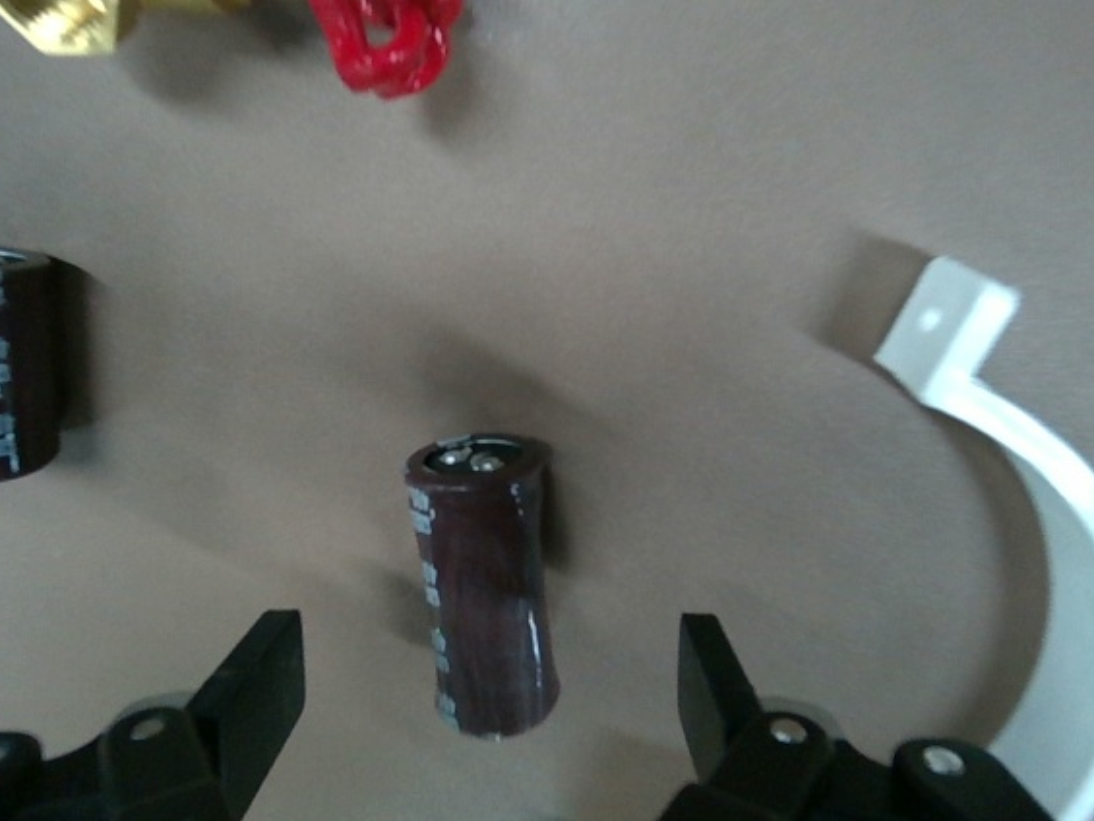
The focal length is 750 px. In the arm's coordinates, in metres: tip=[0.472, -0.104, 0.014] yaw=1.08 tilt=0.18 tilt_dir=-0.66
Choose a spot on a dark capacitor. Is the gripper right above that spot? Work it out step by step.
Dark capacitor: pixel (481, 587)
Where the gripper would land: (489, 663)
Error right in the picture ≈ 0.000 m
Error up in the picture ≈ 0.021 m
Picture right, in the arm's axes = (cos(yaw), sin(yaw)) = (cos(1.08), sin(1.08)) = (0.471, 0.882)
Picture up, in the arm's axes = (-sin(yaw), cos(yaw)) = (-0.882, 0.471)
Move = error right × picture right + error up × picture up = 0.000 × (0.471, 0.882) + 0.021 × (-0.882, 0.471) = (-0.019, 0.010) m
New position = tip + move = (0.472, -0.104) + (-0.019, 0.010) = (0.453, -0.094) m
Length of the move = √((-0.019)² + 0.010²) = 0.021 m
Lined up (within 0.02 m)? 0.021 ≥ 0.02, so no
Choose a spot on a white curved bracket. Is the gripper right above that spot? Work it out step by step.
White curved bracket: pixel (1054, 488)
Where the gripper would land: (489, 663)
Error right in the picture ≈ 0.115 m
Error up in the picture ≈ 0.041 m
Picture right, in the arm's axes = (cos(yaw), sin(yaw)) = (cos(1.08), sin(1.08)) = (0.471, 0.882)
Picture up, in the arm's axes = (-sin(yaw), cos(yaw)) = (-0.882, 0.471)
Move = error right × picture right + error up × picture up = 0.115 × (0.471, 0.882) + 0.041 × (-0.882, 0.471) = (0.018, 0.121) m
New position = tip + move = (0.472, -0.104) + (0.018, 0.121) = (0.490, 0.017) m
Length of the move = √(0.018² + 0.121²) = 0.122 m
Lined up (within 0.02 m)? 0.122 ≥ 0.02, so no
